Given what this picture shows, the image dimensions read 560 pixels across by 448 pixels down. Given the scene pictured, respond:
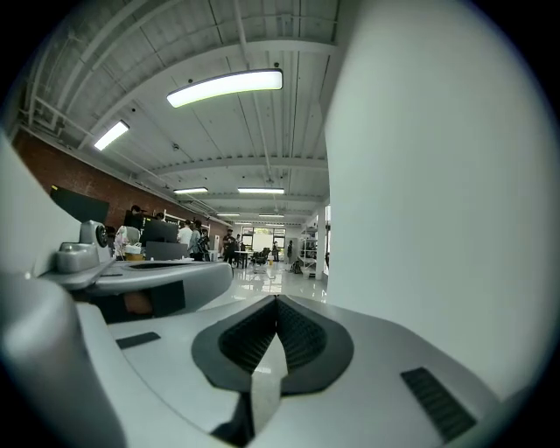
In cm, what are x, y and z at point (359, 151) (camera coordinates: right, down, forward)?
(47.2, -44.1, 65.0)

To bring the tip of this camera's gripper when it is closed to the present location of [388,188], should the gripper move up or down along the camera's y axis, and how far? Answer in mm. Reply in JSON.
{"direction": "up", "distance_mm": 209}

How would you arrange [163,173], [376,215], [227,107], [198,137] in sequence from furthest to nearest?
[163,173]
[198,137]
[227,107]
[376,215]

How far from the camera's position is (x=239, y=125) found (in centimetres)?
191.8

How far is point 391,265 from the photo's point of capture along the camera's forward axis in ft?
1.31

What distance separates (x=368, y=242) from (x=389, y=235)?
0.470 ft

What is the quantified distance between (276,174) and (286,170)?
0.36m

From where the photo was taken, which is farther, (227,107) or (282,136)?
(282,136)

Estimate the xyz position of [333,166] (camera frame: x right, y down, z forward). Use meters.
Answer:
(0.497, -0.545, 1.092)

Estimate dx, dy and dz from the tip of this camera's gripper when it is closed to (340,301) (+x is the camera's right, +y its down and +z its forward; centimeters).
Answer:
(41.4, 44.0, 65.4)

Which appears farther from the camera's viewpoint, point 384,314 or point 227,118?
point 227,118

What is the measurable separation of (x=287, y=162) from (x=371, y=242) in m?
2.65

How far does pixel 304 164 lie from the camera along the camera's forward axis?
2.70m

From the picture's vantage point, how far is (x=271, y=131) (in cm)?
205.0

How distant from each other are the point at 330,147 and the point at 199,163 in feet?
10.21

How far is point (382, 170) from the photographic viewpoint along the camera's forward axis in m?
0.47

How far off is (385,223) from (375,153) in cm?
34.1

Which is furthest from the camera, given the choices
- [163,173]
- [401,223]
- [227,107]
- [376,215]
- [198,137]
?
[163,173]

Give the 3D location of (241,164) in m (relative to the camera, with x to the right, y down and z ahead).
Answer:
(-0.842, -1.405, 2.793)

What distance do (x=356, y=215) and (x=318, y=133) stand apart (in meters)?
2.04

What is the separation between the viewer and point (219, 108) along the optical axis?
1.54m

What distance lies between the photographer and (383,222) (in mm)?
468

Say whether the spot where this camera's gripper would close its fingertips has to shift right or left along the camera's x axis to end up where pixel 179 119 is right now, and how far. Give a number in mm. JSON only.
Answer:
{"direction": "left", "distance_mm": 1697}

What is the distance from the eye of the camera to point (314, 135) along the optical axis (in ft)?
6.67

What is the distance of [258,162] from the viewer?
9.111 ft

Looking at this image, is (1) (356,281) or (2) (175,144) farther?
(2) (175,144)

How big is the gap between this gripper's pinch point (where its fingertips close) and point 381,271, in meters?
0.56
